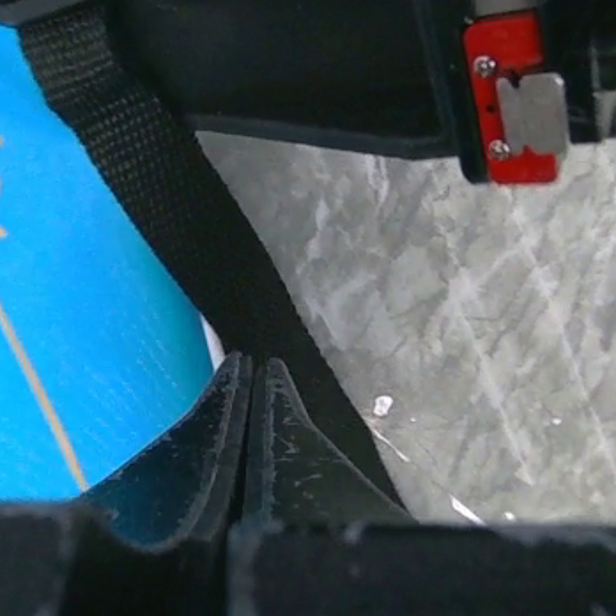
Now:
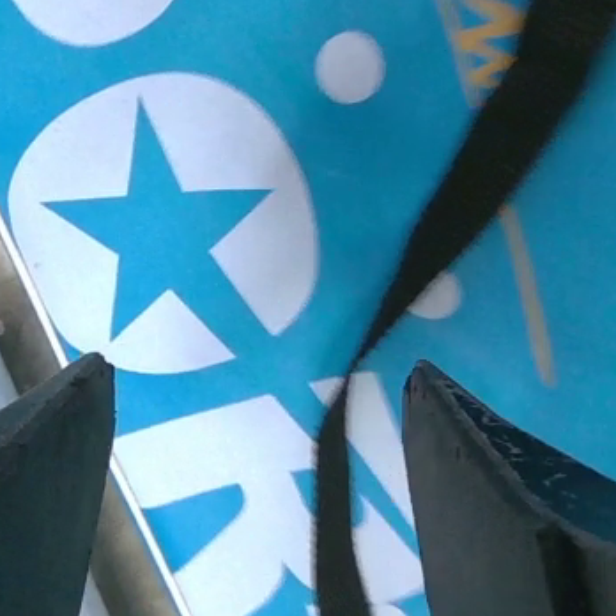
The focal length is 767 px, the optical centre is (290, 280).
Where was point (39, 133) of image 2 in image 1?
out of view
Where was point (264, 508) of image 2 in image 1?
out of view
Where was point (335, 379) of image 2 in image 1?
out of view
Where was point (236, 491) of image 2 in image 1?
out of view
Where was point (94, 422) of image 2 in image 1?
on the gripper
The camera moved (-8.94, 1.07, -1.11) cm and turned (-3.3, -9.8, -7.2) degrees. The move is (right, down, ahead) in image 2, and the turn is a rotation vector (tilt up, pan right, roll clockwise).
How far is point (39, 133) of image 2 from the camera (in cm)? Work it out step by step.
In image 1: out of view, so can't triangulate
Depth: about 23.8 cm
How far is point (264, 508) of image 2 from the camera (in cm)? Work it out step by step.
In image 1: out of view, so can't triangulate
Depth: about 25.7 cm
